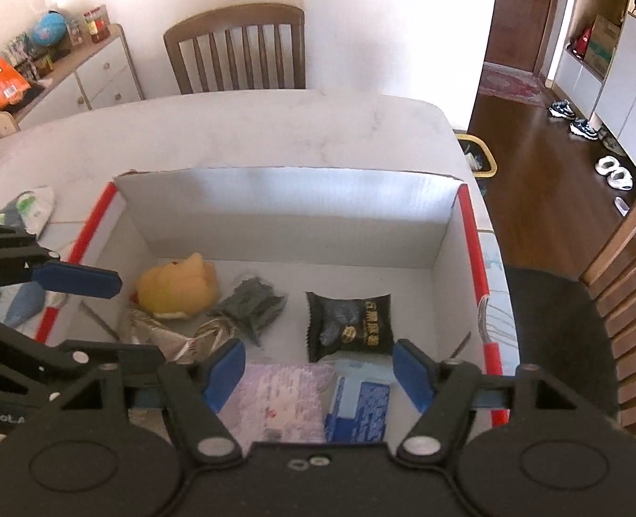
(1) i need the depth for the spot at (174, 11)
Give it in meters. Return JSON.
Solution: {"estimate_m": 0.892}
(2) What is the Euclidean distance between the spot at (174, 11) and the spot at (579, 158)? Give it in meters. Return JSON.
Solution: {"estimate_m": 2.160}
(3) Okay, the spot at (248, 44) versus the spot at (118, 338): which one's closer to the camera? Return JSON.
Solution: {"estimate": "spot at (118, 338)"}
